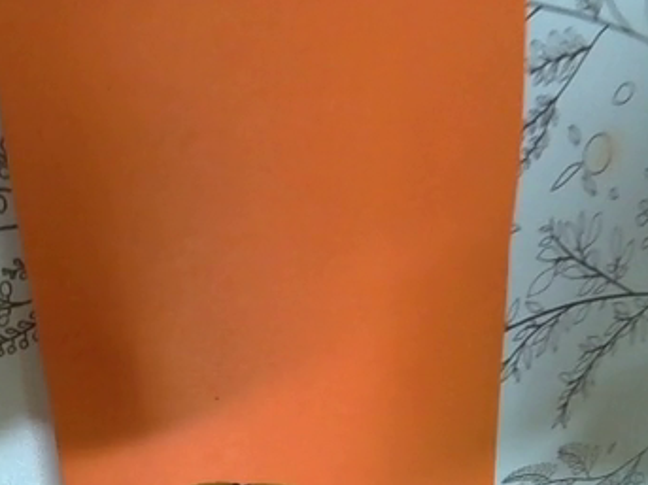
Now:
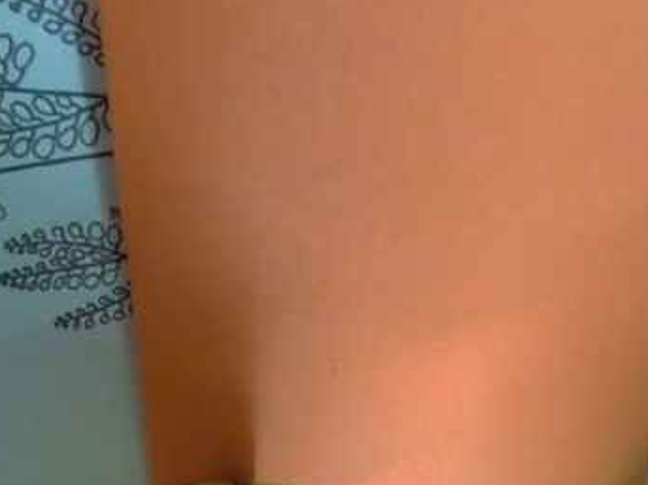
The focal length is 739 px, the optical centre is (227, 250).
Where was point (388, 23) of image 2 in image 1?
[209, 128]
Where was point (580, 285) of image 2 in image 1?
[397, 322]
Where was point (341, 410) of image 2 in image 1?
[198, 424]
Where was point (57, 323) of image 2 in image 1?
out of view
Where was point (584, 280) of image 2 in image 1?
[400, 317]
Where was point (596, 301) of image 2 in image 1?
[413, 334]
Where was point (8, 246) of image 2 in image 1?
out of view
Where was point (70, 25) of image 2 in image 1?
out of view
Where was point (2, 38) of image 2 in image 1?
out of view
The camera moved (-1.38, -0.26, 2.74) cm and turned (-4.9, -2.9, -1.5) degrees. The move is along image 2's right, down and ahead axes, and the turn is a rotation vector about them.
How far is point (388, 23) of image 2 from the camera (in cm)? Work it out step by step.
In image 1: (209, 128)
Lens distortion: small
With the camera's turn undone = (209, 128) rotated by (4.9, 2.9, 1.5) degrees = (251, 62)
Shift in x = 251 − 388 = -137 px
Pixels from centre = 251 − 227 = 24 px
Depth = (focal length × move right − pixels from centre × move ahead) ÷ shift = (739 × (-1.38) − 24 × 2.74) ÷ (-137) = (-1019.82 − 65.76) ÷ (-137) = -1085.58 ÷ (-137) = 7.9 cm
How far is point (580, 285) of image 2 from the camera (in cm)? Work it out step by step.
In image 1: (397, 322)
Lens distortion: small
With the camera's turn undone = (397, 322) rotated by (4.9, 2.9, 1.5) degrees = (435, 264)
Shift in x = 435 − 580 = -145 px
Pixels from centre = 435 − 227 = 208 px
Depth = (focal length × move right − pixels from centre × move ahead) ÷ shift = (739 × (-1.38) − 208 × 2.74) ÷ (-145) = (-1019.82 − 569.92) ÷ (-145) = -1589.74 ÷ (-145) = 11.0 cm
